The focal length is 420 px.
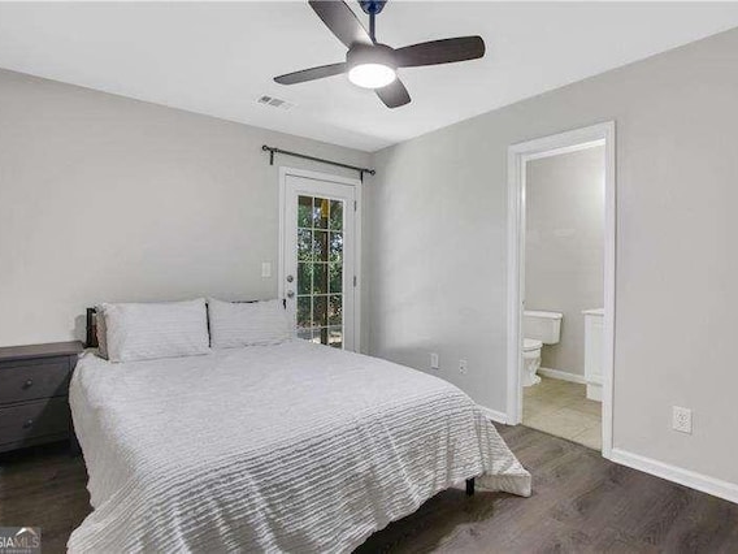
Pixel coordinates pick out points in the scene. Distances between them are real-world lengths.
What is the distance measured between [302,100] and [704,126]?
8.27 feet

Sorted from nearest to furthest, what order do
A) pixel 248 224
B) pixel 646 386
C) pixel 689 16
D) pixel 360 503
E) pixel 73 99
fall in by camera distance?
pixel 360 503 → pixel 689 16 → pixel 646 386 → pixel 73 99 → pixel 248 224

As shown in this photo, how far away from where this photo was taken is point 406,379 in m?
2.15

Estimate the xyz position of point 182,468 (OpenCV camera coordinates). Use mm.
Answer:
(-570, 587, 1305)

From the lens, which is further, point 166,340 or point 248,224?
point 248,224

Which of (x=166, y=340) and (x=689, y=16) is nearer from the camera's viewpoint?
(x=689, y=16)

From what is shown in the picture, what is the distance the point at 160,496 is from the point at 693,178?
2.85m

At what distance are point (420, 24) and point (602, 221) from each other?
3119 millimetres

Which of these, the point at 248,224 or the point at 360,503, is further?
the point at 248,224

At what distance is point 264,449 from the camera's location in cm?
145

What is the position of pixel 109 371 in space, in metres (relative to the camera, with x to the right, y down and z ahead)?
(-1.42, 0.52, 2.35)

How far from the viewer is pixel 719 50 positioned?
2.20 metres

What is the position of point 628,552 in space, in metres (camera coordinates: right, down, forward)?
(1.10, 1.16, 1.78)

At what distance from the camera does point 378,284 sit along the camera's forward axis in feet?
14.6

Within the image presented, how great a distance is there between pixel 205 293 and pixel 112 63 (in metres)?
1.69

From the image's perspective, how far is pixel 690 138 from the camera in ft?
7.53

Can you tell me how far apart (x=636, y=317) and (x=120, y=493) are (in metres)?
2.69

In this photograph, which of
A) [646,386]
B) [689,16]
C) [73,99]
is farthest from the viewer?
[73,99]

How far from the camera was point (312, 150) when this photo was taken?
4075mm

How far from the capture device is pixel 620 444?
2577 millimetres

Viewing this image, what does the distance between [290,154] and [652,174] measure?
9.31 ft

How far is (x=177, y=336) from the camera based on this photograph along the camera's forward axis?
109 inches

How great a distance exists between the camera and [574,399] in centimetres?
385
